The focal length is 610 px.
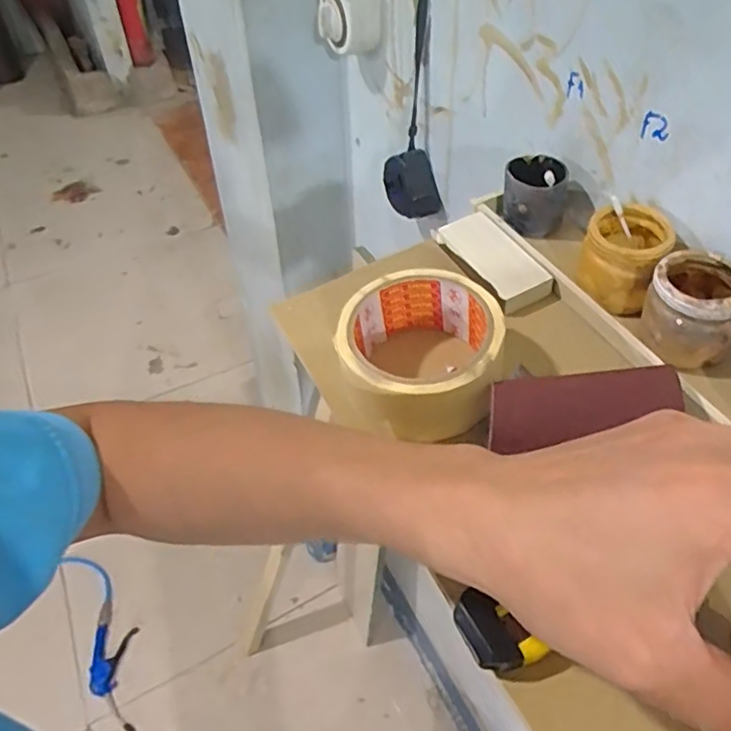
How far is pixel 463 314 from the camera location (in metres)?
0.38

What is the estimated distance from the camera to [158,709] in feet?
4.90

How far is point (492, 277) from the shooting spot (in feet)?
1.35

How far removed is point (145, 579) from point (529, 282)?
1479mm

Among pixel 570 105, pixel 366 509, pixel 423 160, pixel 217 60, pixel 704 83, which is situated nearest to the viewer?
pixel 366 509

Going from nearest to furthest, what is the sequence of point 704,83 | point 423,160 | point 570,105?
point 704,83 < point 570,105 < point 423,160

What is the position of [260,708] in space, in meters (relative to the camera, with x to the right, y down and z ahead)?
(-0.222, 0.751, 1.481)

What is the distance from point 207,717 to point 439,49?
1.47m

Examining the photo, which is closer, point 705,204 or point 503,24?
point 705,204

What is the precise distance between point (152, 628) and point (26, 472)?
1.43 meters

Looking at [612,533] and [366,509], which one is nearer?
[612,533]

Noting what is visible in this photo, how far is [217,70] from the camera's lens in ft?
2.86

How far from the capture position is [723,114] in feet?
1.05

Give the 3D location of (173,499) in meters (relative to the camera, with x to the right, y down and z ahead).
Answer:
(-0.094, 0.065, 0.327)

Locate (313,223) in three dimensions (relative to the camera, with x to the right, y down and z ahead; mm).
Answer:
(-79, -223, 951)

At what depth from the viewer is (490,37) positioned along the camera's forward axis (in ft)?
1.57

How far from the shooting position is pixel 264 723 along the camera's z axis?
146.6cm

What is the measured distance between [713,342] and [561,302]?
0.342 ft

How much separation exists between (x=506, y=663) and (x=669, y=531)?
11.9 cm

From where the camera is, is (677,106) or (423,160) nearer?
(677,106)

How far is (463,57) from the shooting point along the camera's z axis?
0.52 meters

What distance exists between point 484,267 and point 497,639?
0.24 metres

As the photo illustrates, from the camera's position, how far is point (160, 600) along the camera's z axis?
5.244ft
